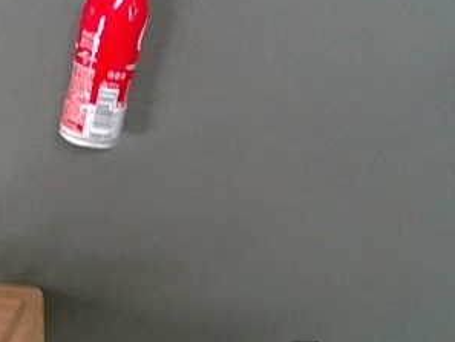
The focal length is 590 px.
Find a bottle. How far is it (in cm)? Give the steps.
Position in the image: (115, 5)
Endpoints: (81, 21), (142, 36)
Size in pixels = √((142 - 81)² + (36 - 21)²) = 63 px
True size ≈ 4.9 cm
Distance = focal length · true size / size in pixels = 590 · 4.9 / 63 = 45.9 cm
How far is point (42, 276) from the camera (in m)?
0.58
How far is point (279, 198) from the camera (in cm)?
54.3
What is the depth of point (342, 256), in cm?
55.8
